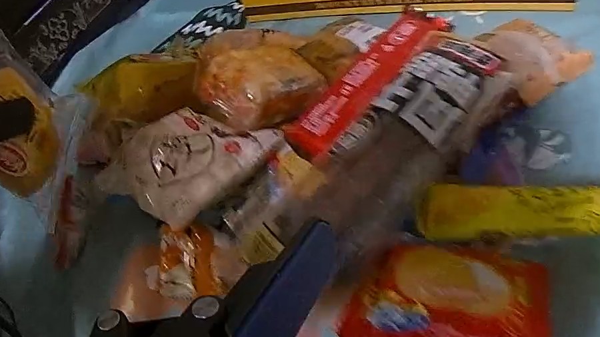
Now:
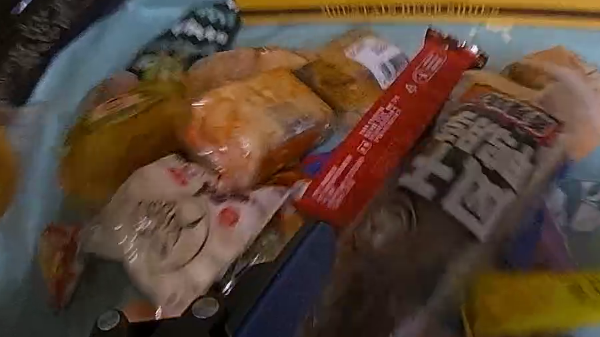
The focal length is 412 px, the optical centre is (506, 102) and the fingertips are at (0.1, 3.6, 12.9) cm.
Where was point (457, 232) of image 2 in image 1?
[413, 138]
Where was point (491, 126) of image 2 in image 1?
[444, 60]
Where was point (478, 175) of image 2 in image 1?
[431, 94]
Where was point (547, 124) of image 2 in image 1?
[491, 60]
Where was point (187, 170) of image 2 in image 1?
[199, 119]
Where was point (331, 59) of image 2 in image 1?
[323, 39]
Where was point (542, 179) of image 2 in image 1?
[488, 104]
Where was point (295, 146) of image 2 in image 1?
[290, 102]
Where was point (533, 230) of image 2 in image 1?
[486, 157]
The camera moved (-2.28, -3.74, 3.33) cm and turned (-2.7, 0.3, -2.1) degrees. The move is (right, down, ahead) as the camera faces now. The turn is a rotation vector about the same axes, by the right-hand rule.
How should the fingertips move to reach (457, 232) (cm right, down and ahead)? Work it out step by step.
Same point in image 1: (413, 138)
Lens distortion: small
Without the rotation = (413, 138) rotated by (2.7, -0.3, 2.1) degrees = (410, 115)
Disparity in y = 115 - 232 = -117 px
Pixels from centre = 115 - 102 = 13 px
Depth = (focal length * move down - pixels from centre * move ahead) / disparity = (412 * (-3.74) - 13 * 3.33) / (-117) = (-1540.88 - 43.29) / (-117) = -1584.17 / (-117) = 13.5 cm
Right of the camera: about -1.7 cm
Down from the camera: about 4.4 cm
Offset = (right, down, depth) - fingertips = (-1.7, 4.4, 13.5) - (0.1, 3.6, 12.9) = (-1.8, 0.8, 0.6) cm
Between the fingers? yes
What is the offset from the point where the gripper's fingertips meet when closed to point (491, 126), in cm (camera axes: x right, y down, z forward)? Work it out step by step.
Same point in image 1: (444, 60)
Lens distortion: small
Without the rotation = (444, 60) rotated by (2.7, -0.3, 2.1) degrees = (443, 38)
Disparity in y = 38 - 126 = -88 px
Pixels from centre = 38 - 102 = -64 px
Depth = (focal length * move down - pixels from centre * move ahead) / disparity = (412 * (-3.74) - (-64) * 3.33) / (-88) = (-1540.88 - (-213.12)) / (-88) = -1327.76 / (-88) = 15.1 cm
Right of the camera = (x - centre x) * depth / focal length = (491 - 506) * 15.1 / 412 = -0.5 cm
Down from the camera = (y - centre y) * depth / focal length = (126 - 102) * 15.1 / 412 = 0.9 cm
Offset = (right, down, depth) - fingertips = (-0.5, 0.9, 15.1) - (0.1, 3.6, 12.9) = (-0.6, -2.7, 2.2) cm
Between the fingers? no
